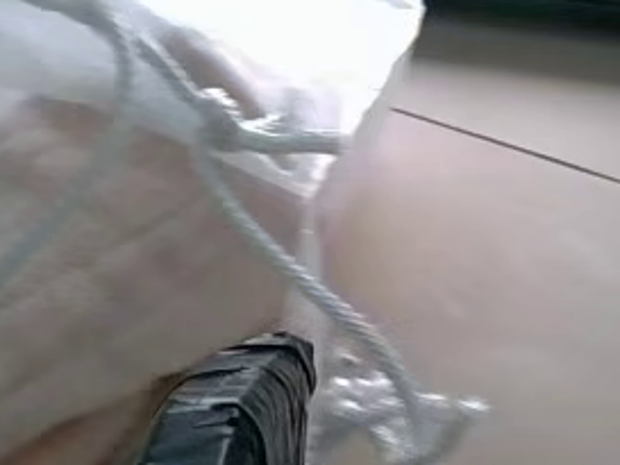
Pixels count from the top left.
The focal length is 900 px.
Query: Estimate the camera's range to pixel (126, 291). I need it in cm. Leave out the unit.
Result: 16.0
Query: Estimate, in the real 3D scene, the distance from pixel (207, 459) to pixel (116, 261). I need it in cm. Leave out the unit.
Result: 9.5
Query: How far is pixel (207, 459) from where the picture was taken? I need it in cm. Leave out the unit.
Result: 6.8
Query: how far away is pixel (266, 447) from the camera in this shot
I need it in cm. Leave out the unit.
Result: 7.4
